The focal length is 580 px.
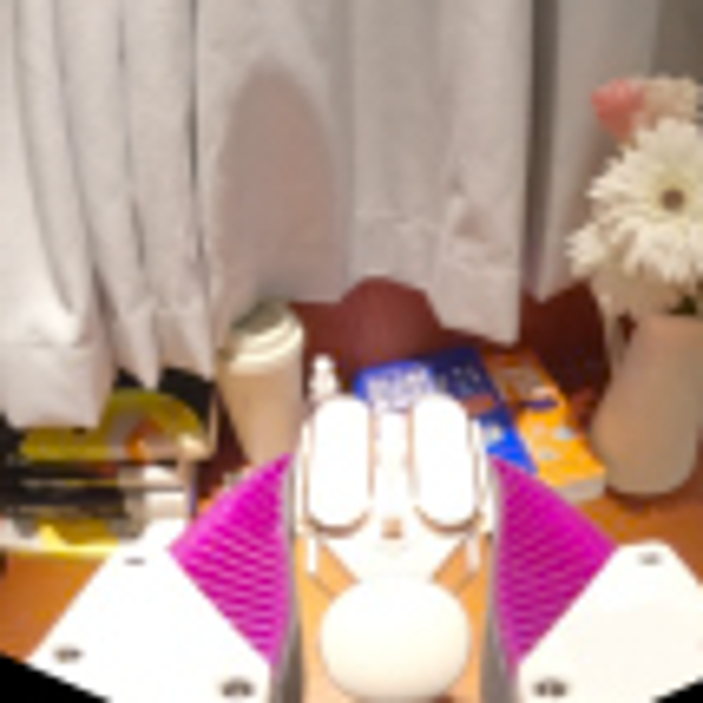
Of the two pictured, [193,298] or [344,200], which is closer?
[193,298]

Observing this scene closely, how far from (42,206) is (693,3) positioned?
64.4cm

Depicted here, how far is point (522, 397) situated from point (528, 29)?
0.40 meters

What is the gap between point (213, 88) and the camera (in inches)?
13.32

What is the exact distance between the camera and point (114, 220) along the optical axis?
35.8 cm

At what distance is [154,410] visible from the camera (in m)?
0.56

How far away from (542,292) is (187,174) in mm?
338

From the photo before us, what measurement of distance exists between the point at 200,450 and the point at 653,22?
56.7 centimetres

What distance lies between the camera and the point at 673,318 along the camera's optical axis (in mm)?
415

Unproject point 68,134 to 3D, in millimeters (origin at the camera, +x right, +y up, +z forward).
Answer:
(-184, 130, 317)

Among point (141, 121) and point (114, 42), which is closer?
point (114, 42)

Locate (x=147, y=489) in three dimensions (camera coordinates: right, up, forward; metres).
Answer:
(-0.192, -0.137, 0.515)

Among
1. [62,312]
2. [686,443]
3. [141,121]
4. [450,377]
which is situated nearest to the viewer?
[141,121]

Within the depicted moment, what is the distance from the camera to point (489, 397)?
0.59 meters

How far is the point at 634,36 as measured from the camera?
1.283ft

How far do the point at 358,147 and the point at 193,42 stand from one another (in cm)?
22.3

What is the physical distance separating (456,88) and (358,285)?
274 millimetres

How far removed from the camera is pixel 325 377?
506 millimetres

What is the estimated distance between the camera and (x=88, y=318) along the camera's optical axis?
0.37 metres

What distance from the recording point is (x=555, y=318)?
2.216 feet

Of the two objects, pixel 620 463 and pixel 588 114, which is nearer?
pixel 588 114

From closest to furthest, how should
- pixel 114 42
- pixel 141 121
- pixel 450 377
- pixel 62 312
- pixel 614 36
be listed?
1. pixel 114 42
2. pixel 141 121
3. pixel 62 312
4. pixel 614 36
5. pixel 450 377

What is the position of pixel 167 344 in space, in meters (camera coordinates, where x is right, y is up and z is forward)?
(-0.143, 0.001, 0.433)
